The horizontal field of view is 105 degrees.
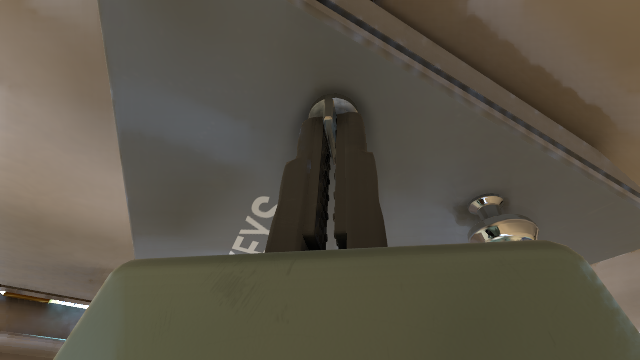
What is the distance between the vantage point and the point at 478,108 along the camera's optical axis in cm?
11.2

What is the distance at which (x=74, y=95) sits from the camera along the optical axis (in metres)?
0.223

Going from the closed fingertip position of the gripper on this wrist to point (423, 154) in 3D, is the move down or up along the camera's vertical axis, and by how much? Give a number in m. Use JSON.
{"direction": "down", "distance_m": 0.026}

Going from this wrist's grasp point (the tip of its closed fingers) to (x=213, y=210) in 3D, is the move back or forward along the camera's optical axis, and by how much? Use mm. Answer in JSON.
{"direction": "forward", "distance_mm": 52}

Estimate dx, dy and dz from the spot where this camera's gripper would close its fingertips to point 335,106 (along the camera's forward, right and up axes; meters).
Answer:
(-0.021, -0.001, -0.008)

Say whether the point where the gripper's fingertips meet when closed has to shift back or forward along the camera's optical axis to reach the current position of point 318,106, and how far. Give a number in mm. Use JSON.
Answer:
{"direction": "back", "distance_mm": 19}

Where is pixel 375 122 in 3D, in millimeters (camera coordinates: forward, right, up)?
(119, 27, 28)

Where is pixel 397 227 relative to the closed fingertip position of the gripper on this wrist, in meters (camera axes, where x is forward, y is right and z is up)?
(0.054, 0.050, -0.075)

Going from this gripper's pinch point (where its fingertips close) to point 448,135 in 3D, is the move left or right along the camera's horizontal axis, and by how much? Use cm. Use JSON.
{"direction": "right", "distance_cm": 5.6}

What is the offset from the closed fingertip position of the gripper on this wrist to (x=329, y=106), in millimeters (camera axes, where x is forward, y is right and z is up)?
(-29, -4, -10)

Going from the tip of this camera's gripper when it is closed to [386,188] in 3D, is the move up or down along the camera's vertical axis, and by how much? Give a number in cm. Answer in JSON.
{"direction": "down", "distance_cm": 4.5}

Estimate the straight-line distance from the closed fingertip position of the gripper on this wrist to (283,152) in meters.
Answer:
0.038

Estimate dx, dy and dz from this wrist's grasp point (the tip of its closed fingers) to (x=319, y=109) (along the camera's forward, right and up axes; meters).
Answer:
(-0.019, -0.008, -0.009)

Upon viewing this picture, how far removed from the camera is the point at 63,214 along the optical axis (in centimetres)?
37.0

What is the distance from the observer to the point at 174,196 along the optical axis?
6.74 inches

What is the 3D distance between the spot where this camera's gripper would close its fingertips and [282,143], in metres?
0.035

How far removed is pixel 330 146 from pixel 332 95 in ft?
0.077

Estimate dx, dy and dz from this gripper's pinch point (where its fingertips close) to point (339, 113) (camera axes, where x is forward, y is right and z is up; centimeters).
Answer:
(-1.8, 0.1, -1.0)

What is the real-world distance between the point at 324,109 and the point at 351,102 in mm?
17
